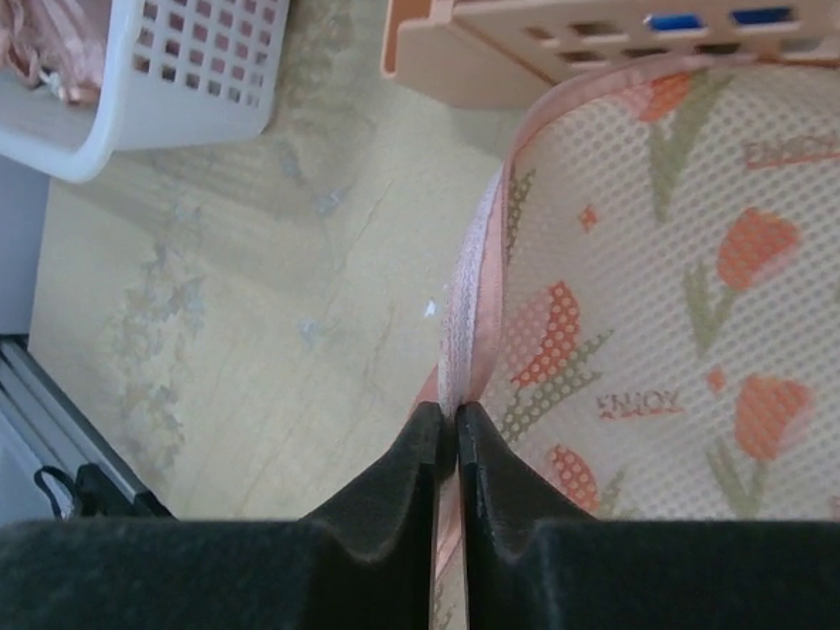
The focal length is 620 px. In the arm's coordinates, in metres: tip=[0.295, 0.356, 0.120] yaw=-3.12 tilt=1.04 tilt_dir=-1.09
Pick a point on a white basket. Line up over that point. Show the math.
White basket: pixel (190, 48)
Going straight down, the gripper lands at: (527, 401)
Gap right in the picture ≈ -0.162 m
Gap up in the picture ≈ 0.147 m
Picture right, in the arm's axes = (cos(yaw), sin(yaw)) = (cos(-3.12), sin(-3.12)) = (-1.000, -0.022)
Picture up, in the arm's axes = (-sin(yaw), cos(yaw)) = (0.022, -1.000)
Move = gap right × picture right + gap up × picture up = -0.162 × (-1.000, -0.022) + 0.147 × (0.022, -1.000) = (0.165, -0.143) m
New position = tip + move = (0.295, 0.356) + (0.165, -0.143) = (0.460, 0.213) m
Length of the move = √(0.165² + (-0.143)²) = 0.218 m
Lined up already (within 0.02 m)? 0.218 ≥ 0.02, so no
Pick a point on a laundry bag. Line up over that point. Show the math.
Laundry bag: pixel (747, 315)
Going straight down, the gripper lands at: (527, 401)
Gap right in the picture ≈ 0.055 m
Gap up in the picture ≈ 0.024 m
Picture right, in the arm's axes = (cos(yaw), sin(yaw)) = (cos(-3.12), sin(-3.12)) = (-1.000, -0.022)
Picture up, in the arm's axes = (-sin(yaw), cos(yaw)) = (0.022, -1.000)
Move = gap right × picture right + gap up × picture up = 0.055 × (-1.000, -0.022) + 0.024 × (0.022, -1.000) = (-0.054, -0.025) m
New position = tip + move = (0.295, 0.356) + (-0.054, -0.025) = (0.241, 0.331) m
Length of the move = √((-0.054)² + (-0.025)²) = 0.060 m
Lined up already (within 0.02 m)? 0.060 ≥ 0.02, so no
